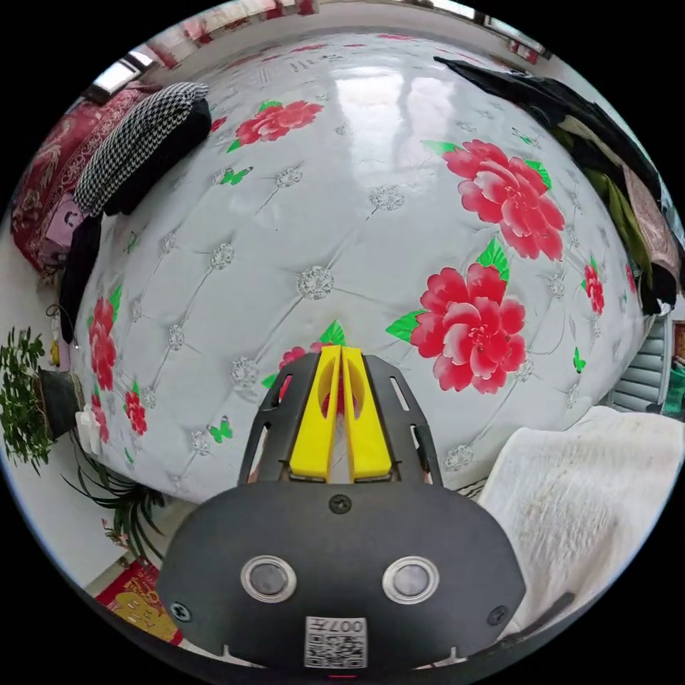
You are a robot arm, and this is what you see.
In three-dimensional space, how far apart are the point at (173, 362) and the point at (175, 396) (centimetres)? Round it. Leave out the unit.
5
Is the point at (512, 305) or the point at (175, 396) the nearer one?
point at (512, 305)
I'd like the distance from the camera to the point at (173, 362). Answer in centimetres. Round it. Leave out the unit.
21
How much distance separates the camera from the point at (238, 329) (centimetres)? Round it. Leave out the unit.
20
